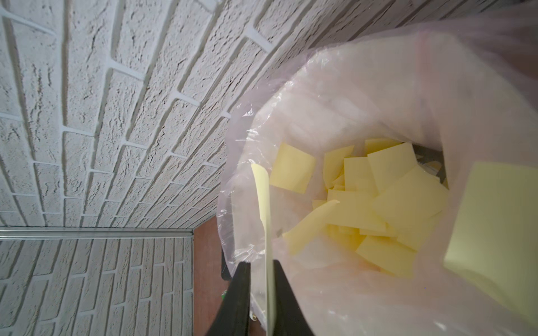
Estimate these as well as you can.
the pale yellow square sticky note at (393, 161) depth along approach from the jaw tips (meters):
0.15
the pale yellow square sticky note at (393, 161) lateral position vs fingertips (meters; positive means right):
+0.17
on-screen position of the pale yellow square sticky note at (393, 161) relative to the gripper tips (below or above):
above
